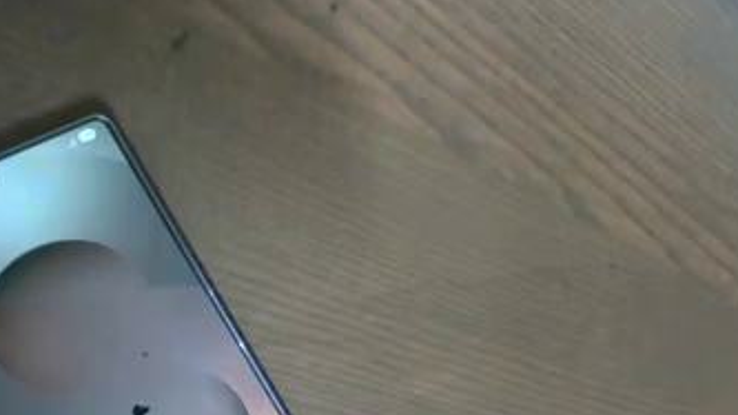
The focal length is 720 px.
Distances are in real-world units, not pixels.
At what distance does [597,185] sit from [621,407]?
0.400ft

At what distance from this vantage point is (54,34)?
0.246m

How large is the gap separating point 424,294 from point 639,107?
0.613ft

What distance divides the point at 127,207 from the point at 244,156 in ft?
0.159

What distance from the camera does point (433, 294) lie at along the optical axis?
315mm

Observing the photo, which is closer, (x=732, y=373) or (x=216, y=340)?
(x=216, y=340)

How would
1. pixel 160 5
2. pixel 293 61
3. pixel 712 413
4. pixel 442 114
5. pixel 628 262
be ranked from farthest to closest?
pixel 712 413
pixel 628 262
pixel 442 114
pixel 293 61
pixel 160 5

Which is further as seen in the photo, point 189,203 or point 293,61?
point 293,61

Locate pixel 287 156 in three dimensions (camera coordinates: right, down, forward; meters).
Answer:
(-0.030, -0.019, 0.285)

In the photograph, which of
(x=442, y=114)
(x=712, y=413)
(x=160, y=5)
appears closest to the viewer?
(x=160, y=5)

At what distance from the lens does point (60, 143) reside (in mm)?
235

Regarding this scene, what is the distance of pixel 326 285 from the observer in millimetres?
289

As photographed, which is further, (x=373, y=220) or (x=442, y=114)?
(x=442, y=114)

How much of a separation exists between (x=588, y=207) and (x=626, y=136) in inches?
2.15

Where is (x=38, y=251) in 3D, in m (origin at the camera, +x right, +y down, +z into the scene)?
(-0.095, 0.013, 0.230)

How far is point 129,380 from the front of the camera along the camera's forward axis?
239 mm

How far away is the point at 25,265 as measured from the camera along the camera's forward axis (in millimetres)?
227

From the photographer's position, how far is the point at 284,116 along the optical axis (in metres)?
0.285

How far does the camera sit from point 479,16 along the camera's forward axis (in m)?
0.341

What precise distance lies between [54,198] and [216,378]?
76mm

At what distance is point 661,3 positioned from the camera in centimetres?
42.2

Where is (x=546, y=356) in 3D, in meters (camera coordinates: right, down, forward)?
(0.088, 0.074, 0.348)

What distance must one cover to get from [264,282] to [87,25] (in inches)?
4.10
